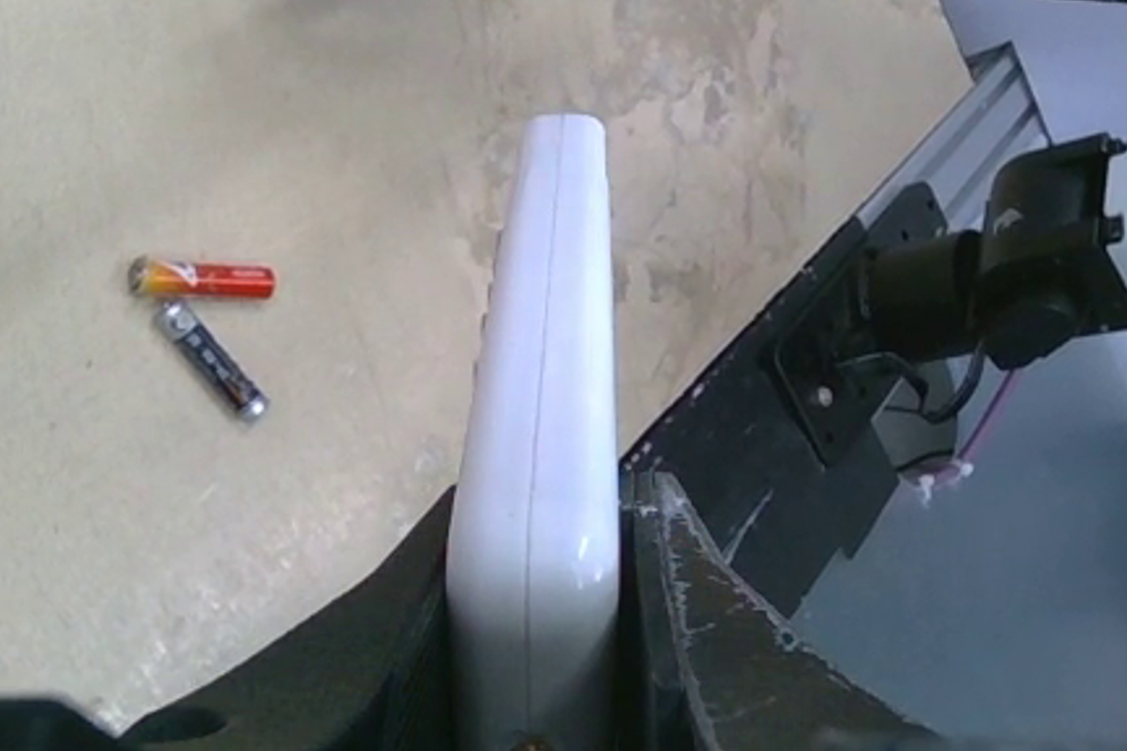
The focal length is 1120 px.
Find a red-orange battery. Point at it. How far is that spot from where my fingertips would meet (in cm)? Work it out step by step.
Where the fingertips would meet: at (567, 491), depth ~ 14.8 cm
Red-orange battery: at (160, 277), depth ~ 32.6 cm
Forward = object depth - fingertip depth = 32.6 - 14.8 = 17.8 cm
Right of the fingertips ~ -12.9 cm
Down from the fingertips ~ -3.3 cm
Distance = sqrt(forward**2 + right**2 + down**2) = sqrt(17.8**2 + (-12.9)**2 + (-3.3)**2) = 22.2 cm
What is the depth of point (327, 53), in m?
0.39
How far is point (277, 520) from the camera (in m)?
0.35
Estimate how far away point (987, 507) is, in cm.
65.5
